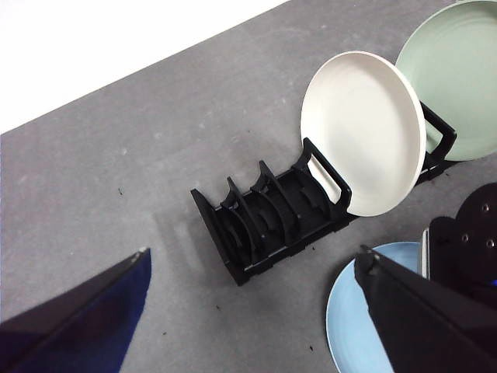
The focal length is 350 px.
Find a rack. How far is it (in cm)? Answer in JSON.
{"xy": [254, 225], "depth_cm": 42.5}
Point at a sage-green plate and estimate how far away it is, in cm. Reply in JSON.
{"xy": [447, 60], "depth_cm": 48.1}
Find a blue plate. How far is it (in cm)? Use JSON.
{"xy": [356, 347], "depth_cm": 40.0}
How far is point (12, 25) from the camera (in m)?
0.583
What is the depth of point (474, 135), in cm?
46.2
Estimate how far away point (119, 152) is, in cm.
63.4
